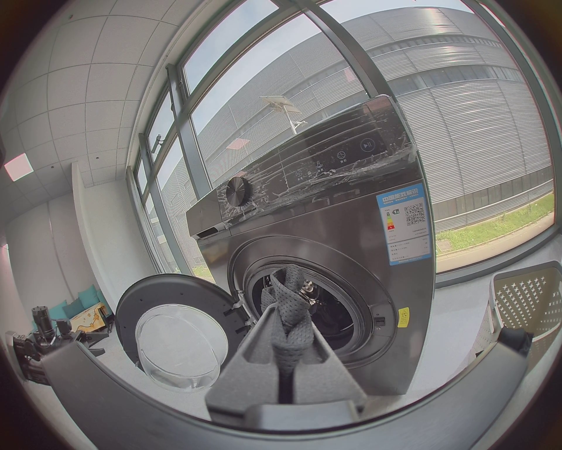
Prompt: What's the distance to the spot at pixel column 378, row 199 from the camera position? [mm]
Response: I'd estimate 182 millimeters.

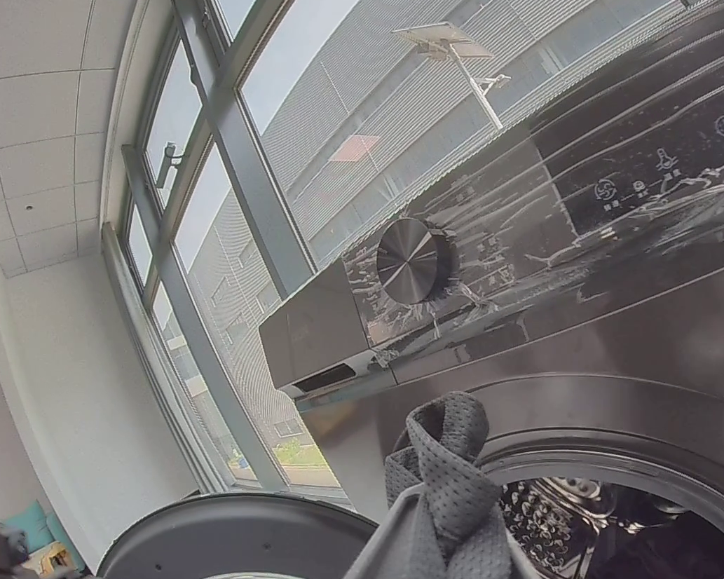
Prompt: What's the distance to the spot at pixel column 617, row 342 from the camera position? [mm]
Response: I'd estimate 169 millimeters.

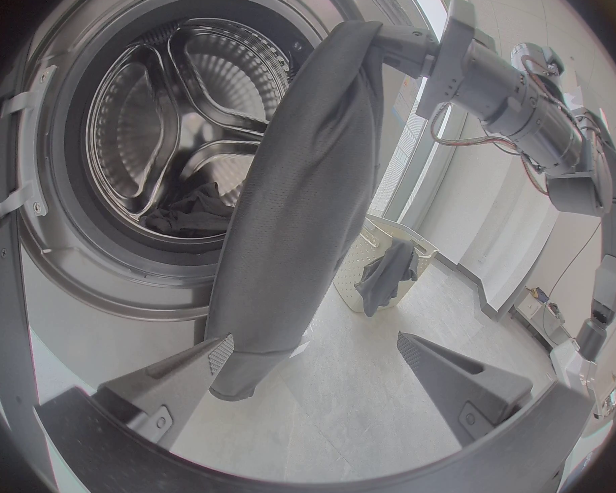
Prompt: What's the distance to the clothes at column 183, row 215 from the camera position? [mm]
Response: I'd estimate 227 millimeters.

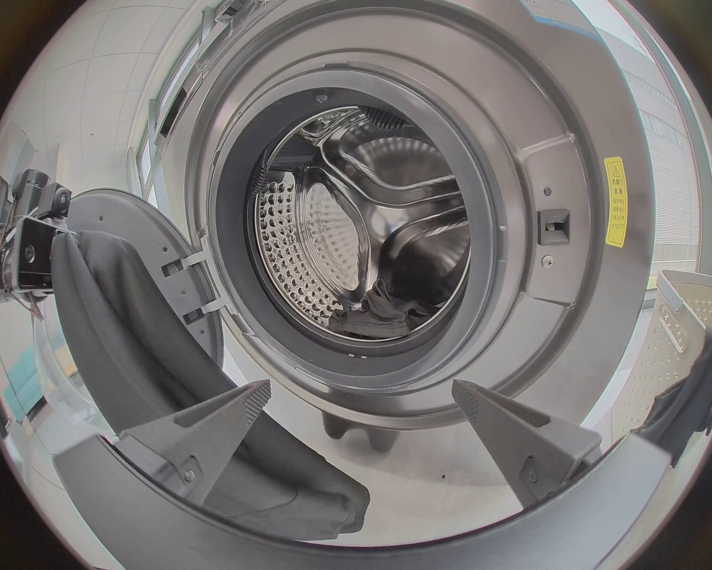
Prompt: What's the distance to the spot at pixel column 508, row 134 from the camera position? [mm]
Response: I'd estimate 74 millimeters.

